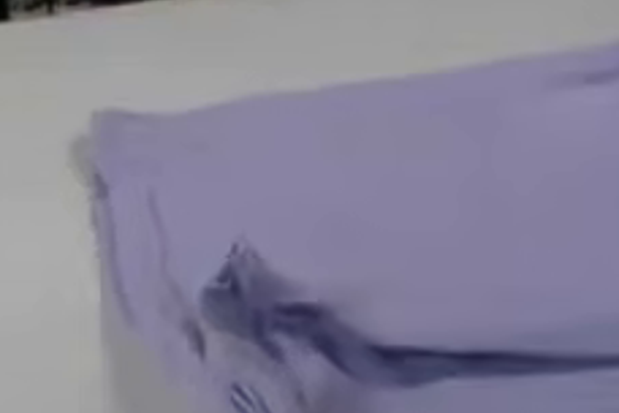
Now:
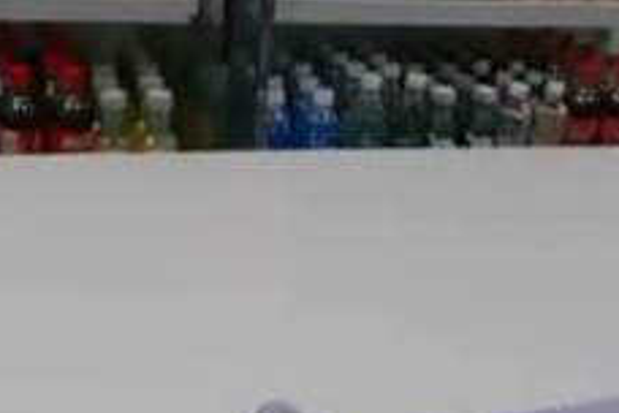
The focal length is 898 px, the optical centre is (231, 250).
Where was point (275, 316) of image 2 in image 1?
[206, 117]
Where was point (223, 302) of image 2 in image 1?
[169, 111]
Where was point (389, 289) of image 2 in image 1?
[312, 87]
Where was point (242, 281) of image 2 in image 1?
[190, 93]
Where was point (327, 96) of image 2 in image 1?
out of view
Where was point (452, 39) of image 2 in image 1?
out of view
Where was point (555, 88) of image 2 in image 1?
out of view
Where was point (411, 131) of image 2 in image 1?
out of view
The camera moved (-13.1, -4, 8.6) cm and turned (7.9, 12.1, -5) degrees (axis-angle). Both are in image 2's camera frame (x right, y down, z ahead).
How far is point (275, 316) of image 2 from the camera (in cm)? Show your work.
Match in image 1: (206, 117)
Lens distortion: small
Corrected for the turn = (206, 117) rotated by (-7.9, -12.1, 5) degrees = (20, 230)
Shift in x = 20 - 275 = -255 px
Pixels from centre = 20 - 231 = -211 px
Depth = (focal length * move right - pixels from centre * move ahead) / shift = (898 * (-13.1) - (-211) * 8.6) / (-255) = (-11763.8 - (-1814.6)) / (-255) = -9949.2 / (-255) = 39.0 cm
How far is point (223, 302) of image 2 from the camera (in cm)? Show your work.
Match in image 1: (169, 111)
Lens distortion: small
Corrected for the turn = (169, 111) rotated by (-7.9, -12.1, 5) degrees = (-18, 220)
Shift in x = -18 - 223 = -241 px
Pixels from centre = -18 - 231 = -249 px
Depth = (focal length * move right - pixels from centre * move ahead) / shift = (898 * (-13.1) - (-249) * 8.6) / (-241) = (-11763.8 - (-2141.4)) / (-241) = -9622.4 / (-241) = 39.9 cm
